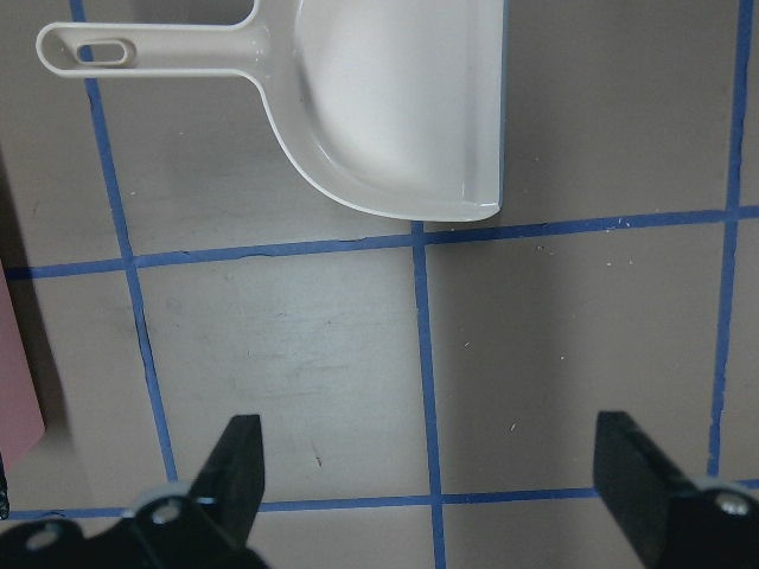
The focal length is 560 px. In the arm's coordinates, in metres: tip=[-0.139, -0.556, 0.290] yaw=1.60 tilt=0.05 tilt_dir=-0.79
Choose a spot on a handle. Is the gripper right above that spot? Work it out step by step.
Handle: at (151, 50)
Going straight down, the gripper lands at: (425, 244)
Error right in the image: about -0.168 m
Error up in the image: about 0.135 m
Image right, in the arm's axes = (cos(yaw), sin(yaw)) = (cos(1.60), sin(1.60)) = (-0.029, 1.000)
Image up, in the arm's axes = (-sin(yaw), cos(yaw)) = (-1.000, -0.029)
Move = error right * image right + error up * image up = -0.168 * (-0.029, 1.000) + 0.135 * (-1.000, -0.029) = (-0.130, -0.172) m
Goal = tip + move = (-0.139, -0.556) + (-0.130, -0.172) = (-0.269, -0.728) m
Length of the move = sqrt((-0.130)^2 + (-0.172)^2) = 0.216 m
Lined up (within 0.02 m)? 0.216 >= 0.02, so no
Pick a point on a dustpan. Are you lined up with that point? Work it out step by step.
Dustpan: at (383, 91)
Going straight down, the gripper lands at: (425, 244)
Error right in the image: about -0.031 m
Error up in the image: about 0.115 m
Image right, in the arm's axes = (cos(yaw), sin(yaw)) = (cos(1.60), sin(1.60)) = (-0.029, 1.000)
Image up, in the arm's axes = (-sin(yaw), cos(yaw)) = (-1.000, -0.029)
Move = error right * image right + error up * image up = -0.031 * (-0.029, 1.000) + 0.115 * (-1.000, -0.029) = (-0.114, -0.034) m
Goal = tip + move = (-0.139, -0.556) + (-0.114, -0.034) = (-0.253, -0.590) m
Length of the move = sqrt((-0.114)^2 + (-0.034)^2) = 0.119 m
Lined up (within 0.02 m)? 0.119 >= 0.02, so no
